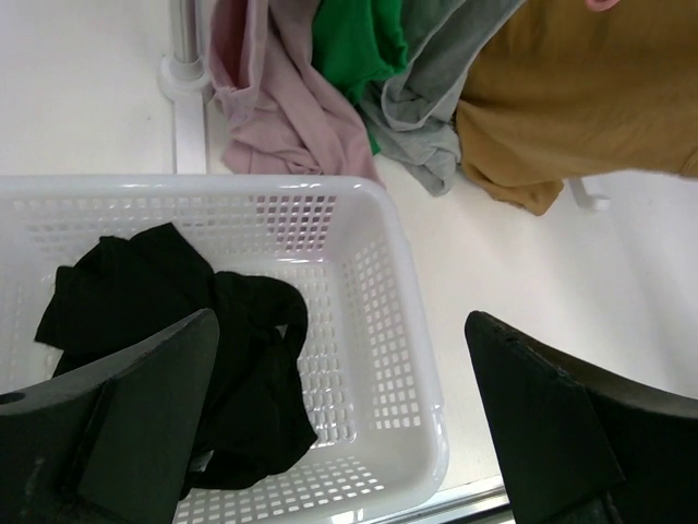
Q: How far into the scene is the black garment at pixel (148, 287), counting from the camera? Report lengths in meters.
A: It's roughly 0.312 m from the lens.
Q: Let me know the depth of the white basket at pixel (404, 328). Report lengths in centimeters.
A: 34.6 cm, roughly.
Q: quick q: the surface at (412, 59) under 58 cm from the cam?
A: yes
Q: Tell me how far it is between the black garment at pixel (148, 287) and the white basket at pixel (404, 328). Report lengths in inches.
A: Close to 7.8 in.
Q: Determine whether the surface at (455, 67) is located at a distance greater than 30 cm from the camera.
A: yes
